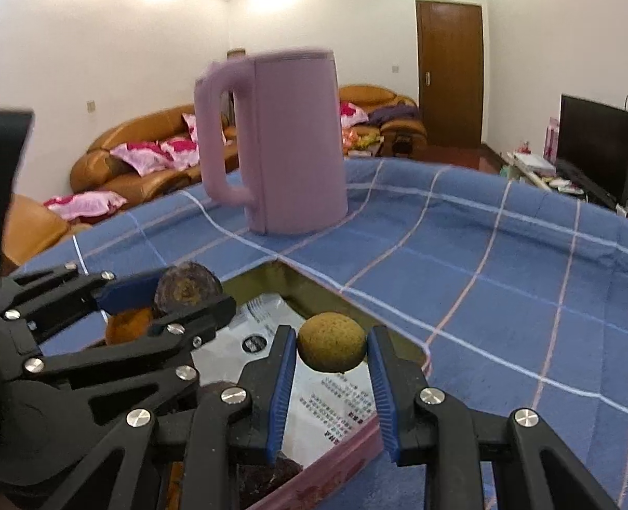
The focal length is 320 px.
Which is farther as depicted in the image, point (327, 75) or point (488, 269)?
point (327, 75)

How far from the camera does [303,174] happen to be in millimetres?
351

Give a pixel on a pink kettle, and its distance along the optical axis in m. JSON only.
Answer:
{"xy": [284, 144], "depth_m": 0.331}

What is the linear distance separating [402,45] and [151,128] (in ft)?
10.198

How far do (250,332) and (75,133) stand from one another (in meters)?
2.741

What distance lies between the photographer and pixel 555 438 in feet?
0.165

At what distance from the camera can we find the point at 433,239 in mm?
328

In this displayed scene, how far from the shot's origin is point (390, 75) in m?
3.539

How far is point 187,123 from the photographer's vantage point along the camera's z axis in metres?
2.750

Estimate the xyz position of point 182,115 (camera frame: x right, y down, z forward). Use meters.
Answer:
(-1.339, -1.395, 2.794)

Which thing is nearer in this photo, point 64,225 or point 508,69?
point 64,225

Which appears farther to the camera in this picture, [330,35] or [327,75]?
[330,35]

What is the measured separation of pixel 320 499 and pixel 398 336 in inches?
3.84

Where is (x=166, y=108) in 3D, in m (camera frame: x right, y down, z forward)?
(-1.583, -1.551, 2.887)

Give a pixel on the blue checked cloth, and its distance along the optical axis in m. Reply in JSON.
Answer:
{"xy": [533, 310], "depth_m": 0.222}

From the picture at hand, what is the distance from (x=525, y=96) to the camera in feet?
7.269

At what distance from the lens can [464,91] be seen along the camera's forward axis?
3408mm

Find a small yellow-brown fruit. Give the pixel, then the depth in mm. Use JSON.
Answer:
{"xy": [332, 343], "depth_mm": 114}

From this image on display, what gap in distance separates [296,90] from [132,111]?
2992 millimetres

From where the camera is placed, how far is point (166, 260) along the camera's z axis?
34.1 centimetres
